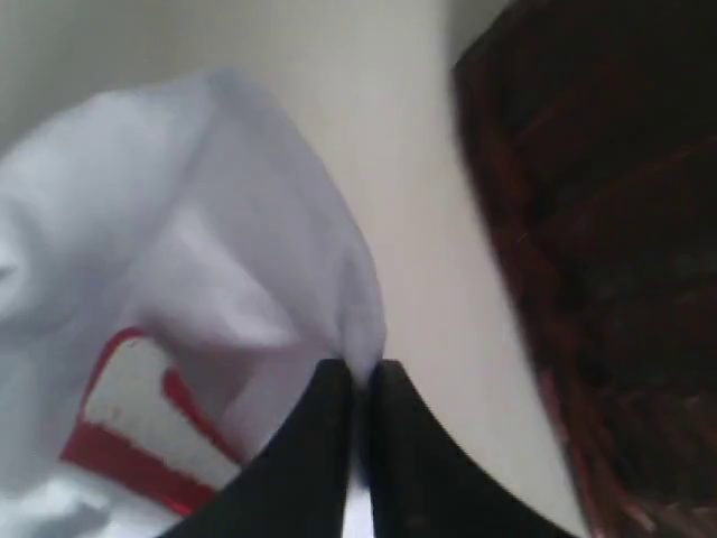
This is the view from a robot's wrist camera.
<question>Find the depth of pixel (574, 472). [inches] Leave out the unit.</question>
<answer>11.2</answer>
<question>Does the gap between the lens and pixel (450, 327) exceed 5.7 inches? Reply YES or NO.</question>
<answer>YES</answer>
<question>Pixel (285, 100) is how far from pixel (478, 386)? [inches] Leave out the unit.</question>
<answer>7.1</answer>
